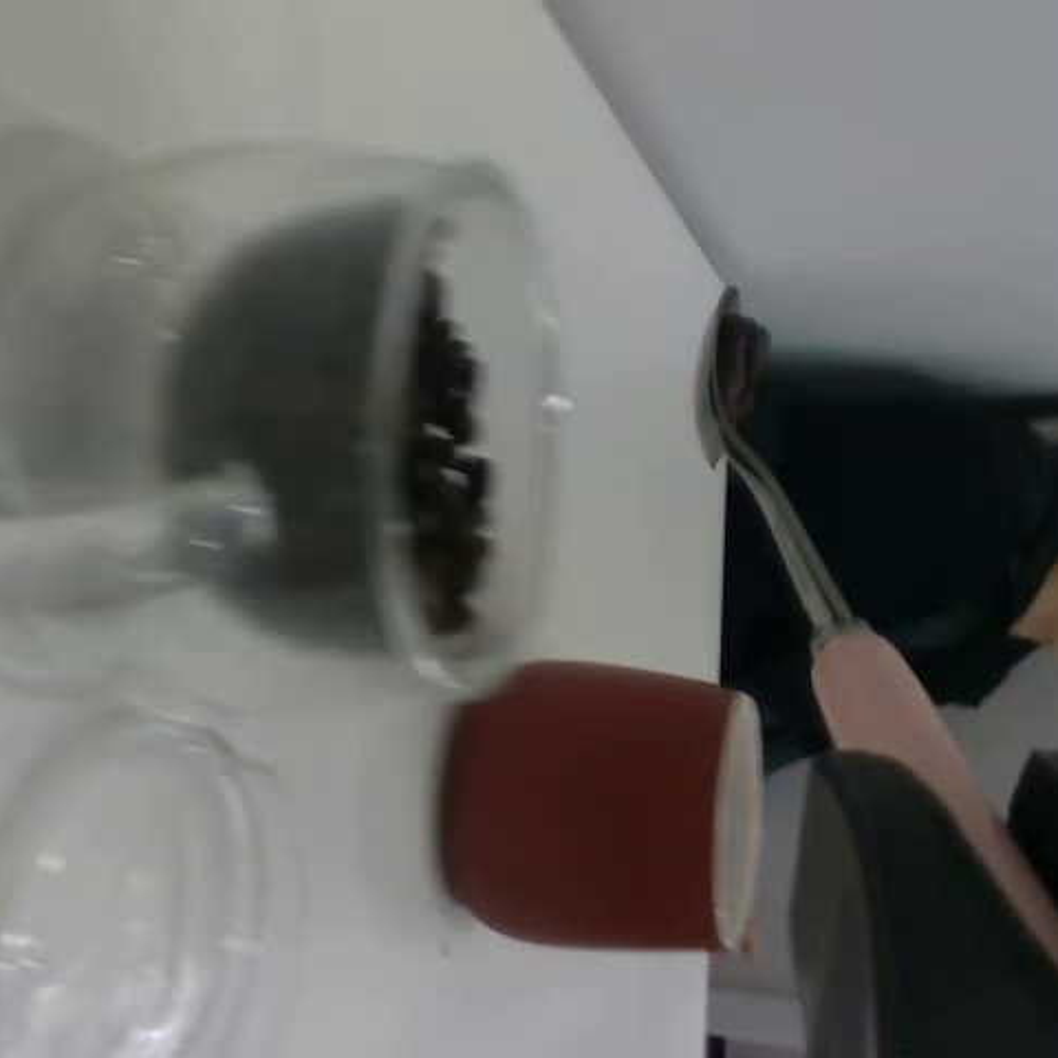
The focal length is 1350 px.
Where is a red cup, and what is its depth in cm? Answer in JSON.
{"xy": [602, 787], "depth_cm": 40.4}
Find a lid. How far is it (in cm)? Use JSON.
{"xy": [122, 920], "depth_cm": 27.2}
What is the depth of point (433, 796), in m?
0.423
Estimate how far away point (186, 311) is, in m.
0.220
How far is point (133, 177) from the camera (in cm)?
26.3
